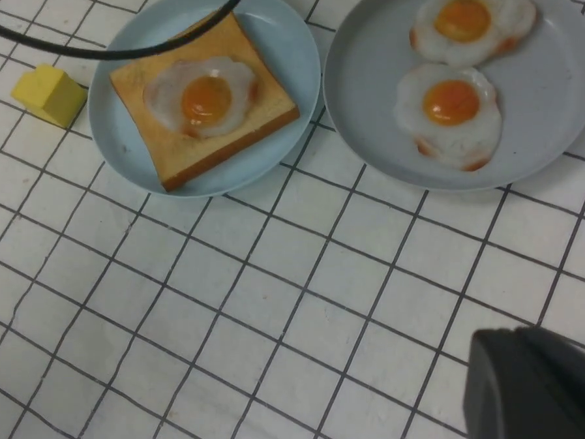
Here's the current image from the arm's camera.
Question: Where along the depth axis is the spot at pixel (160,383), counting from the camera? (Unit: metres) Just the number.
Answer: 0.407

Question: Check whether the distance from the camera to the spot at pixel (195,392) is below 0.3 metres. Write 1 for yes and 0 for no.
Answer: 0

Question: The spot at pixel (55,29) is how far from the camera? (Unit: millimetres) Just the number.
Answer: 538

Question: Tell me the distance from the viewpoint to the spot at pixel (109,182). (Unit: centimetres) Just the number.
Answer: 47.0

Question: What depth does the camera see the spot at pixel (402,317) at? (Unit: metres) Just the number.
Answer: 0.394

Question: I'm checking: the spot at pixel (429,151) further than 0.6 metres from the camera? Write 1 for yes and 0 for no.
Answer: 0

